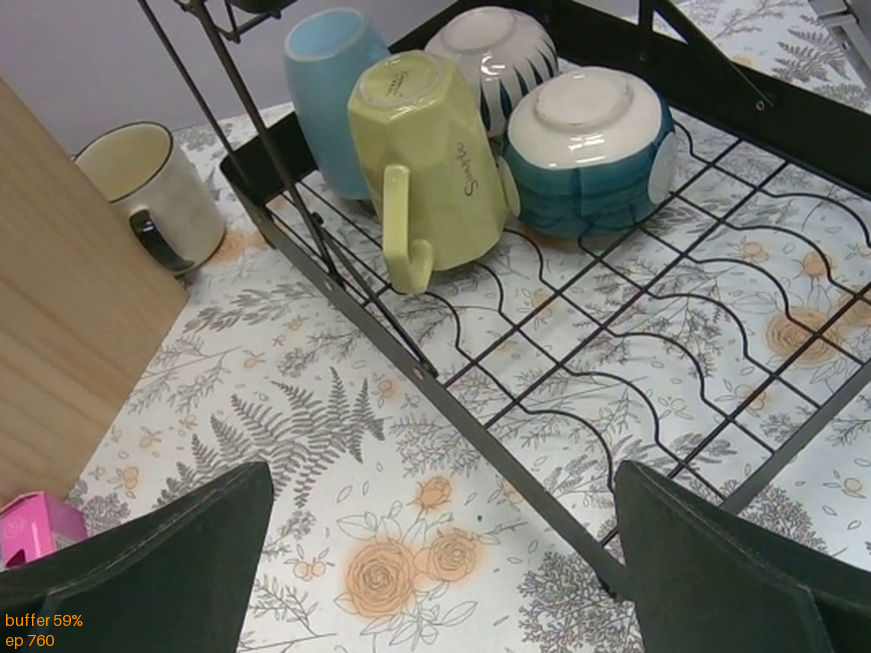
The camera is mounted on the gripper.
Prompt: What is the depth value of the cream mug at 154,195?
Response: 44.6 centimeters

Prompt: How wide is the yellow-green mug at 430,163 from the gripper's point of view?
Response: 7.6 centimeters

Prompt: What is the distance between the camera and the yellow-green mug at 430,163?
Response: 35.1 centimeters

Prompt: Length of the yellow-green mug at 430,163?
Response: 12.7 centimeters

